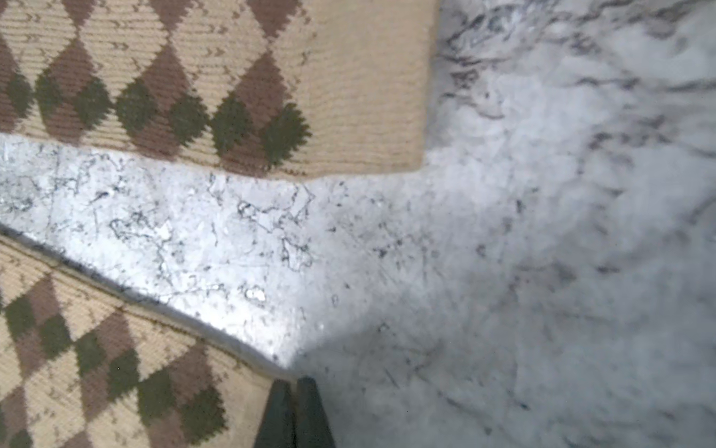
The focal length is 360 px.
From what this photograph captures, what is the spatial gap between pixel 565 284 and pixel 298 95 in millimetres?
74

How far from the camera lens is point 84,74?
91 mm

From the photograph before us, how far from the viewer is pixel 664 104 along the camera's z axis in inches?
3.42

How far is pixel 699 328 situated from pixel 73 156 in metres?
0.167

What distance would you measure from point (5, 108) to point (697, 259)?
188 mm

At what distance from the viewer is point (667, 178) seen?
89mm

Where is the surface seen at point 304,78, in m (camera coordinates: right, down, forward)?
(-0.014, -0.034, 0.086)

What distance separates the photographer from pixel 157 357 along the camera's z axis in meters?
0.102

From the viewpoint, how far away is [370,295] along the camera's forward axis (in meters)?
0.097

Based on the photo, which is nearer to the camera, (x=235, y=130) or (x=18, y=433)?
(x=235, y=130)

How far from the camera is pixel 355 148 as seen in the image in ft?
0.280

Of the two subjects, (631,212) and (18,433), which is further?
(18,433)

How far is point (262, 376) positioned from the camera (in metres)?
0.100

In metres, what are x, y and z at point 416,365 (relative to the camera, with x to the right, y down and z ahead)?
(0.014, 0.033, 0.098)

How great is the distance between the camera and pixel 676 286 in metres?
0.091

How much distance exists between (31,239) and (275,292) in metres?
0.088

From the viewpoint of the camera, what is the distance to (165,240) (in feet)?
0.329

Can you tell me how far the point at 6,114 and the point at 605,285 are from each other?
0.173 m

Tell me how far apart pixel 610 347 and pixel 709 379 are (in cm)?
1.8

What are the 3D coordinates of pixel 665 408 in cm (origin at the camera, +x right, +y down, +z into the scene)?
(6.5, 3.7, 9.4)
